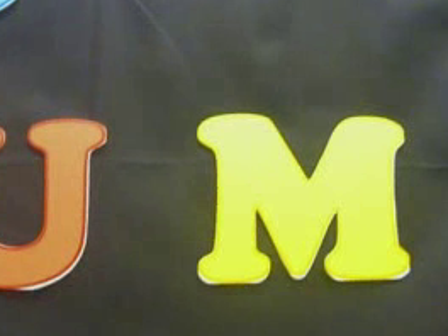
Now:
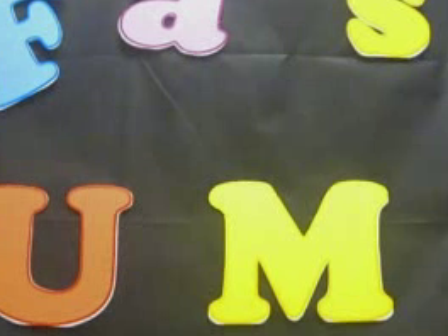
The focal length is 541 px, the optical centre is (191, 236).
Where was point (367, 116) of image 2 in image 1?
[379, 45]
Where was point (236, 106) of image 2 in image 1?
[229, 28]
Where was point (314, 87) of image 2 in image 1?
[319, 11]
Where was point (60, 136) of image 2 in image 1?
[20, 64]
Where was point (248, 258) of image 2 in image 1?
[244, 205]
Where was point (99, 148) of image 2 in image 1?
[66, 76]
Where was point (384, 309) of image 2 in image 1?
[399, 266]
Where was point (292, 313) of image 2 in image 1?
[296, 269]
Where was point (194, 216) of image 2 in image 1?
[179, 155]
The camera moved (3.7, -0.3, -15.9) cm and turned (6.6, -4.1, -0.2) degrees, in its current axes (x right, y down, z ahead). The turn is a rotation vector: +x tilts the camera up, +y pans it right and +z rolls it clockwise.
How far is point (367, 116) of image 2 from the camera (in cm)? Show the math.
In image 1: (379, 45)
Lens distortion: too large to triangulate
Depth: about 101.3 cm
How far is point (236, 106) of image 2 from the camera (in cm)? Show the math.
In image 1: (229, 28)
Lens distortion: too large to triangulate
Depth: about 103.1 cm
